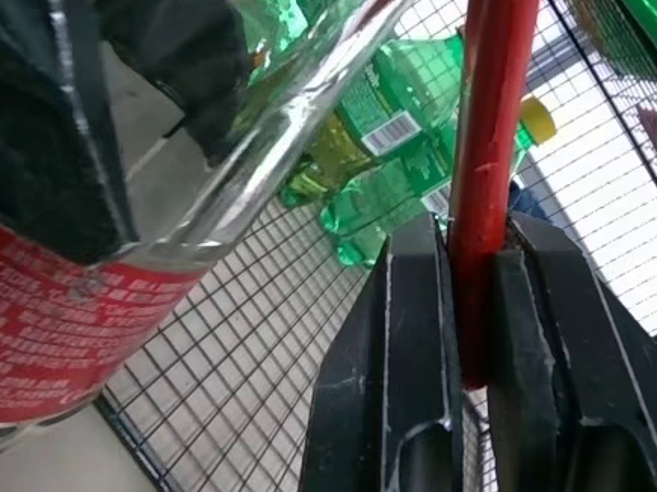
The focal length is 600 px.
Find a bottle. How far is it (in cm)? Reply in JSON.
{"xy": [402, 95], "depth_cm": 35.8}
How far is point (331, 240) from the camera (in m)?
0.41
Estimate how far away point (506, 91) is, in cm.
7.3
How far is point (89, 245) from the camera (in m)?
0.07
